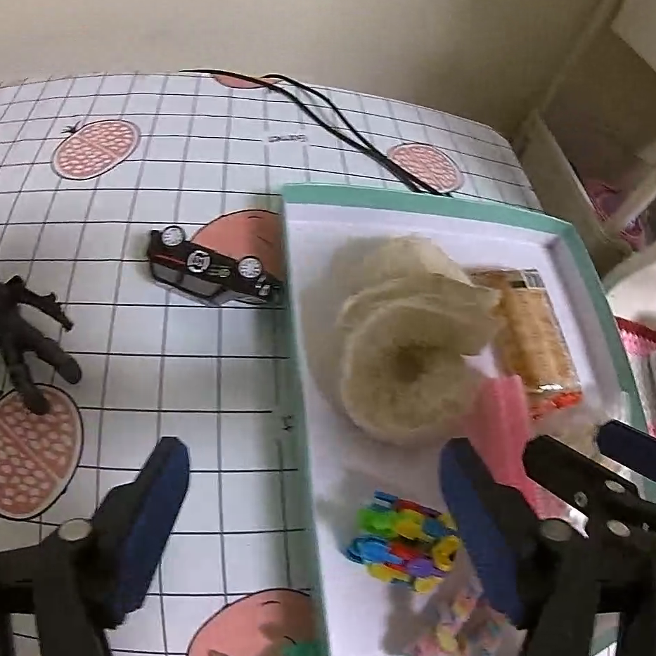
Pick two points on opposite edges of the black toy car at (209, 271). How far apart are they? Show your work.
Real size ≈ 7.3 cm
Edge pixels: (148, 247), (279, 299)
Apparent size = sqrt((279 - 148)^2 + (299 - 247)^2) = 141 px
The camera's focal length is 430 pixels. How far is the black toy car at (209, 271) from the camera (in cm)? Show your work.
Distance = focal length * real size / apparent size = 430 * 7.3 / 141 = 22.3 cm
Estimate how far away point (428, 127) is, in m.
0.364
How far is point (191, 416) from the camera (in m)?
0.202
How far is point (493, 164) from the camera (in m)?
0.365
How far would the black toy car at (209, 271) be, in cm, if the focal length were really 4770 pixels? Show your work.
Distance = focal length * real size / apparent size = 4770 * 7.3 / 141 = 247.0 cm
